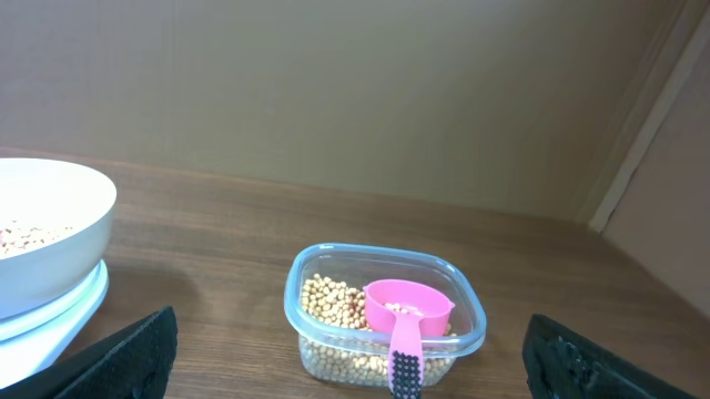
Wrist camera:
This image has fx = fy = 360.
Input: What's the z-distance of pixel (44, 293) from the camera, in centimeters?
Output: 25.2 centimeters
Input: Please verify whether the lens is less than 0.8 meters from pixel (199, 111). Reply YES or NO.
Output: YES
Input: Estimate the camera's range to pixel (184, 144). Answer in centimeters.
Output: 58.9 centimeters
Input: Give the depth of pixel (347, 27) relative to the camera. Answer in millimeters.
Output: 528 millimeters
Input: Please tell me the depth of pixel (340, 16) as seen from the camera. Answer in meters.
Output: 0.522 meters
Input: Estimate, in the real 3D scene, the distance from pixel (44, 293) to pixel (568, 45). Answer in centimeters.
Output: 70.9 centimeters
